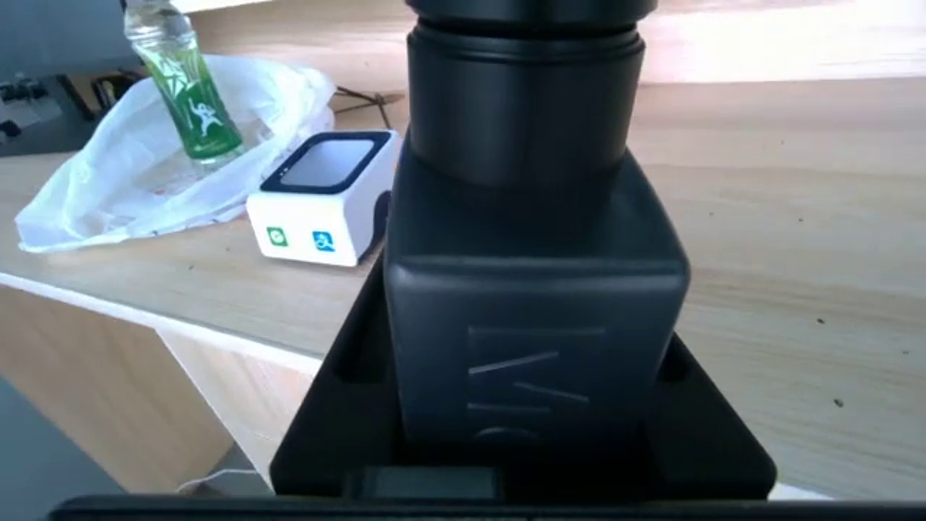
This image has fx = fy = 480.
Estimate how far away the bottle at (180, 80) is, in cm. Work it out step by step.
Actual size ≈ 5.8 cm
Opposite edges: (160, 91), (205, 68)
Size in the image = √((205 - 160)² + (91 - 68)²) = 51 px
Depth = focal length × actual size / size in the image = 480 × 5.8 / 51 = 54.6 cm
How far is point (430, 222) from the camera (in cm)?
6.3
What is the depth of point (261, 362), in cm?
31.8
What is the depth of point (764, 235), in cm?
31.8
